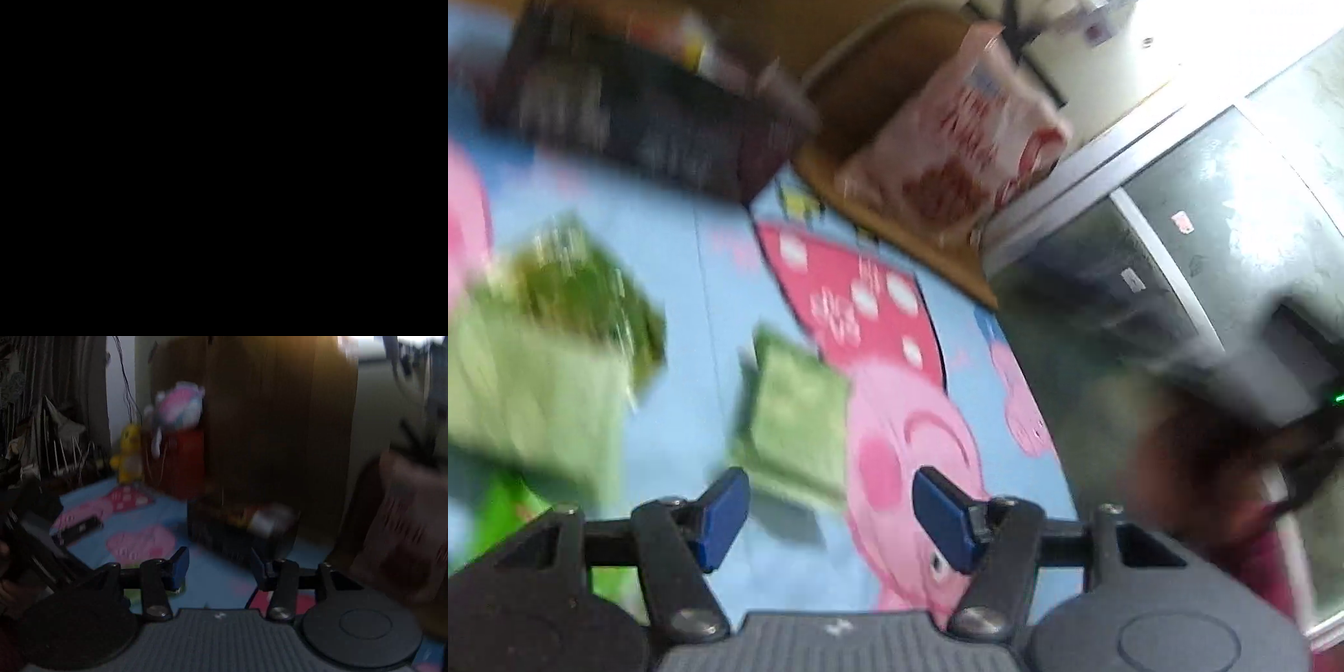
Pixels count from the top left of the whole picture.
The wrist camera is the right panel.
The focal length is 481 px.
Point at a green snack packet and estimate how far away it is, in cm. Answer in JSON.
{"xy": [791, 422], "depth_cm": 22.4}
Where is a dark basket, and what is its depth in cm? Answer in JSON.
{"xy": [646, 122], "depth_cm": 22.9}
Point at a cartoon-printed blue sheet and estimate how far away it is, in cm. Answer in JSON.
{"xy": [710, 284], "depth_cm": 25.4}
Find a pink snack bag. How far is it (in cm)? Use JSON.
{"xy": [963, 148], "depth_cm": 43.5}
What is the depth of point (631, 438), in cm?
17.4
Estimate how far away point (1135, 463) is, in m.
0.537
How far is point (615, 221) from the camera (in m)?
0.226
